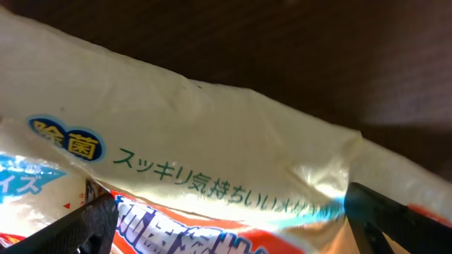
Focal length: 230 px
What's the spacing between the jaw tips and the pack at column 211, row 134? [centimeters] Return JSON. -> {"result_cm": 3.6}
